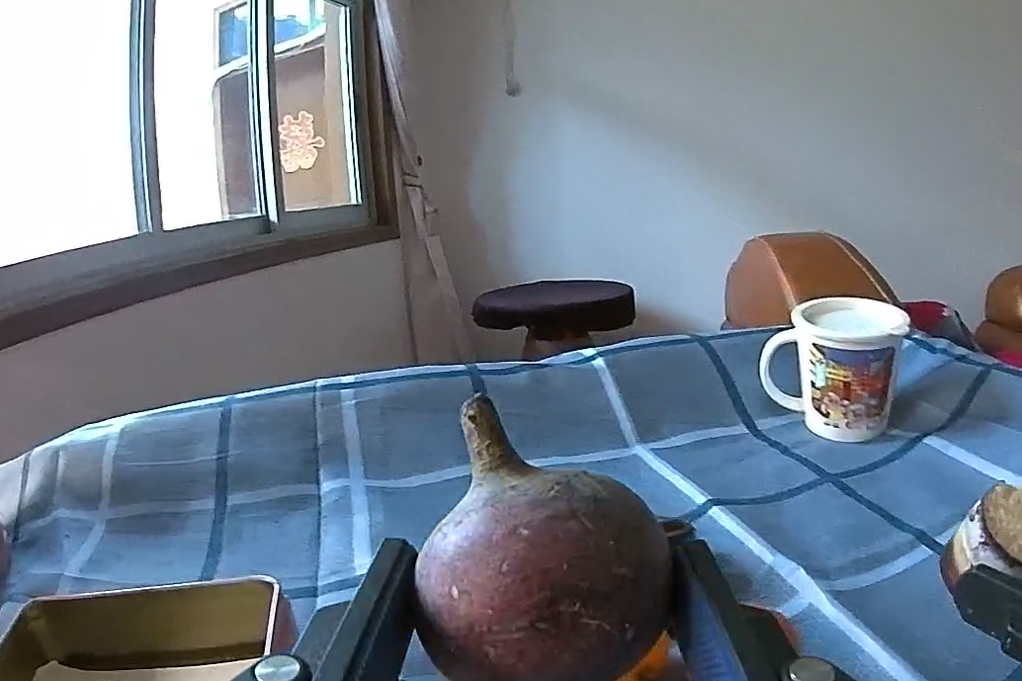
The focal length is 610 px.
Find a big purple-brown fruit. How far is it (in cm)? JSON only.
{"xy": [546, 577], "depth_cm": 9.2}
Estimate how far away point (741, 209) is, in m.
2.392
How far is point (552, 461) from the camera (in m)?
0.439
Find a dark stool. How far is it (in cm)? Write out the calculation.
Position in the image: (562, 314)
Edge pixels: (487, 328), (635, 304)
Span in pixels = sqrt((635 - 487)^2 + (328 - 304)^2) = 150 px
Physical span: about 55.0 cm
Distance from the camera = focal length * physical span / span in pixels = 610 * 55.0 / 150 = 223.7 cm
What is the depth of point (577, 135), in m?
2.460
